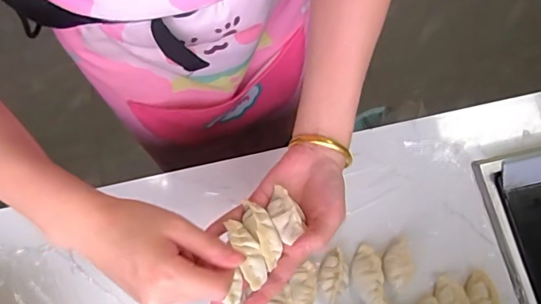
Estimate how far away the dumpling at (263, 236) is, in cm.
37.8
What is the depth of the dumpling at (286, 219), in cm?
38.3
